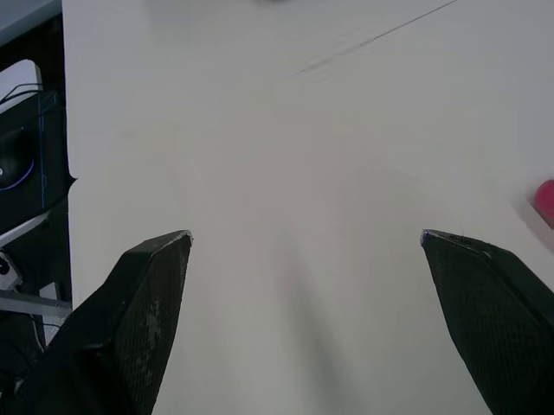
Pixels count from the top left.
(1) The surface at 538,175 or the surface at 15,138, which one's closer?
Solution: The surface at 538,175.
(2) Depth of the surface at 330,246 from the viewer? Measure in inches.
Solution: 8.1 in.
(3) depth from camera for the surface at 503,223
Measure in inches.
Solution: 7.2 in.
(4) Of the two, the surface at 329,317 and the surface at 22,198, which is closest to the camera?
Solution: The surface at 329,317.
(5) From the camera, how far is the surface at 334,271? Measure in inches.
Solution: 7.8 in.
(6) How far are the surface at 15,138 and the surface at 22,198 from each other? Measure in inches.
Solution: 4.2 in.
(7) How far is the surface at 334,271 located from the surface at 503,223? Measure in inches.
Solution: 3.7 in.
